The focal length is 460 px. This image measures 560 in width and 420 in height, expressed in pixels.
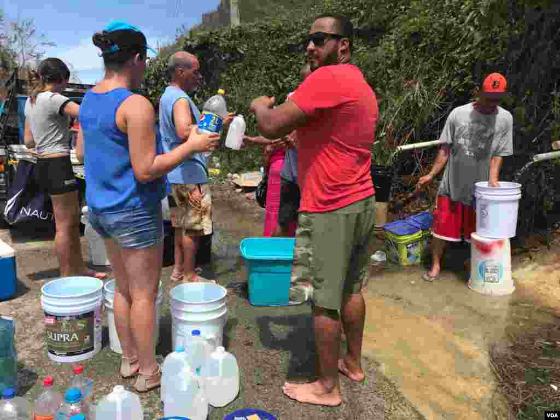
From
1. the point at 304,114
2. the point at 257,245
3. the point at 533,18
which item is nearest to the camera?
the point at 304,114

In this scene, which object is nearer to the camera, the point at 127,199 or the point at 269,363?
the point at 127,199

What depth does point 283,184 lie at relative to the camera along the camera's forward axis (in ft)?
14.3

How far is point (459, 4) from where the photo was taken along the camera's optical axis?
6789 mm

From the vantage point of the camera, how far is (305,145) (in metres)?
2.62

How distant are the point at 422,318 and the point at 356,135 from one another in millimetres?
2244

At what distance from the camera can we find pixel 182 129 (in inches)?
149

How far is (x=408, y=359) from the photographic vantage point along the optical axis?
134 inches

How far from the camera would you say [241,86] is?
1094 cm

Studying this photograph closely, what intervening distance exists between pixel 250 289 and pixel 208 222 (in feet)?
2.41

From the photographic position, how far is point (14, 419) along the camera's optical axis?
235 cm

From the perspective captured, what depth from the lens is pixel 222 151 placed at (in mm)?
10516

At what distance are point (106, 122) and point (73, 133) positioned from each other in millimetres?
4733

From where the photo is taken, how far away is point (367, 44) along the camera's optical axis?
29.5 ft

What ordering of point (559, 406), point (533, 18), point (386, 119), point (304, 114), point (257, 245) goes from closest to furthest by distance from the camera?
1. point (304, 114)
2. point (559, 406)
3. point (257, 245)
4. point (533, 18)
5. point (386, 119)

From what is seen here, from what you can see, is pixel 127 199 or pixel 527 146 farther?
pixel 527 146

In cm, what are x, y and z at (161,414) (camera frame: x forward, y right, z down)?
(269, -69, 118)

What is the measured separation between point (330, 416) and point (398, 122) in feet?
16.5

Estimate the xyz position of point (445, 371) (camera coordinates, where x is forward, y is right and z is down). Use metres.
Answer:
(3.28, 1.17, 1.14)

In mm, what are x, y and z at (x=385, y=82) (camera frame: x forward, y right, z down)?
(7598, 1732, -2081)

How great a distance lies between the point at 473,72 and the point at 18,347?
608 cm

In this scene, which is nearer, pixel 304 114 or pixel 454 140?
pixel 304 114

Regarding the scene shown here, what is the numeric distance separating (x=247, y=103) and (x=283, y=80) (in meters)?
0.96
